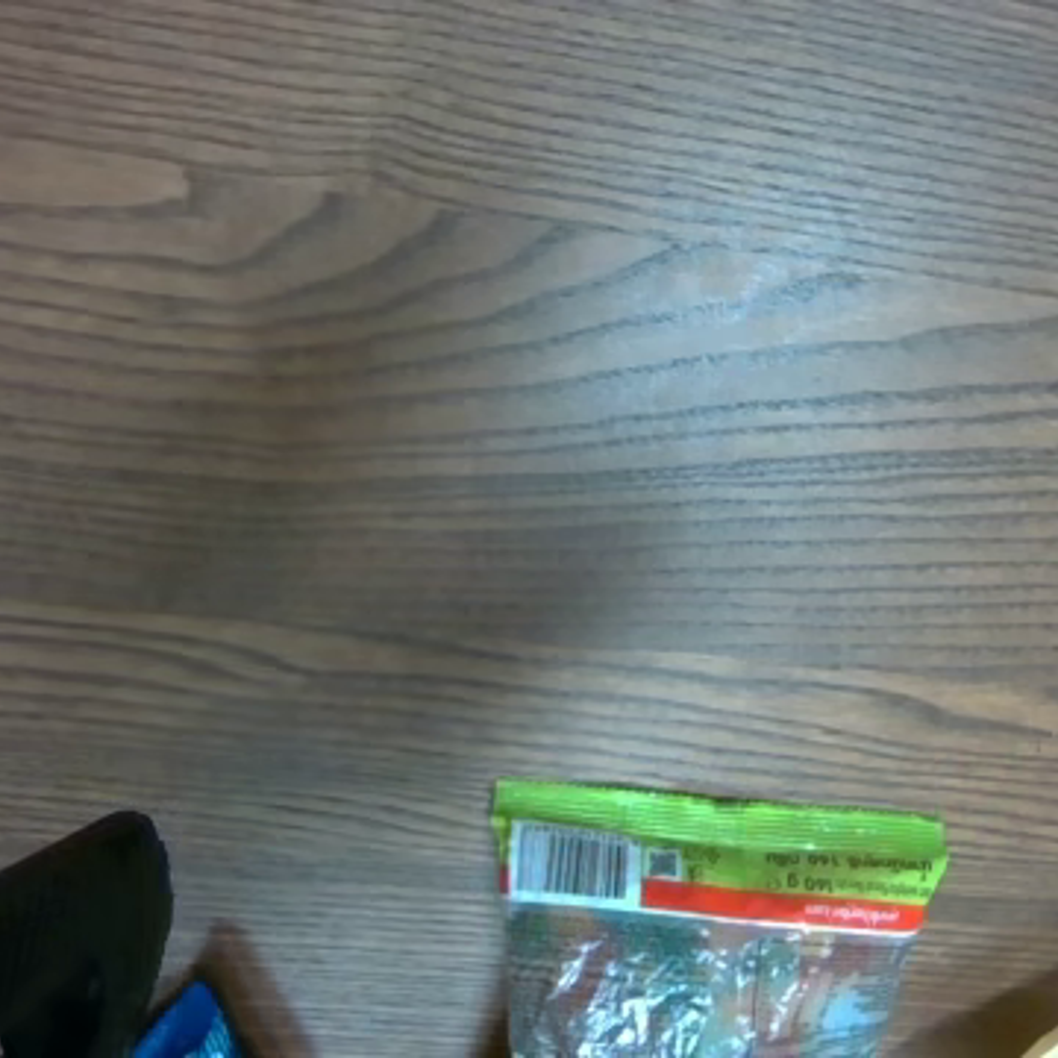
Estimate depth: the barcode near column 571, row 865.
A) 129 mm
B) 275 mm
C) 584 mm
B
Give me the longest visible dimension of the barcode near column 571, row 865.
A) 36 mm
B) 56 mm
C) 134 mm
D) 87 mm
A
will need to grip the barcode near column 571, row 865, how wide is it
20 mm
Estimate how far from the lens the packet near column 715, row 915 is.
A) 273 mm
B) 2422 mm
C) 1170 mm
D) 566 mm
A
